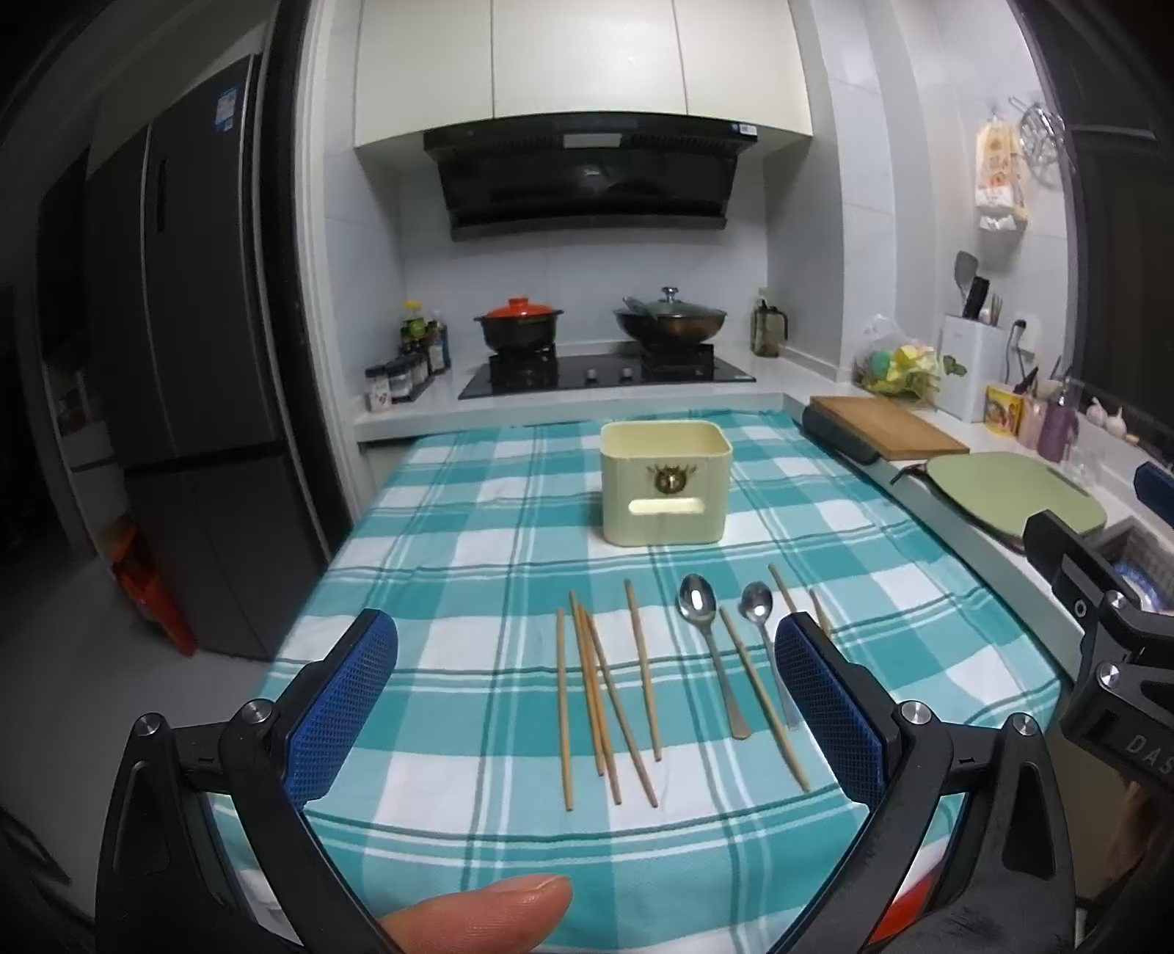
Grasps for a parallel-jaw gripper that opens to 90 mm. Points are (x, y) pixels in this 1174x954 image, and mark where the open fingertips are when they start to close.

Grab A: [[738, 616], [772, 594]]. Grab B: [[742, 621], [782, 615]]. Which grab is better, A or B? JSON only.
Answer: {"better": "A", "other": "slips"}

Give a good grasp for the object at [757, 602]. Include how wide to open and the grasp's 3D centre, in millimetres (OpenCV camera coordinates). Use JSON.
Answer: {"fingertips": [[734, 608], [779, 602]], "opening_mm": 52, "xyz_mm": [182, 126, 441]}

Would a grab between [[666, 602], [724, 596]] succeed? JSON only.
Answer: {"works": true}

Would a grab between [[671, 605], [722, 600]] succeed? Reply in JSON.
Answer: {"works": true}

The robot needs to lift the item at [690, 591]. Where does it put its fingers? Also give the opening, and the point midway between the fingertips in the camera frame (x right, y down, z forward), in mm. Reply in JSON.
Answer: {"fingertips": [[670, 606], [723, 599]], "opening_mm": 59, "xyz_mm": [120, 123, 455]}

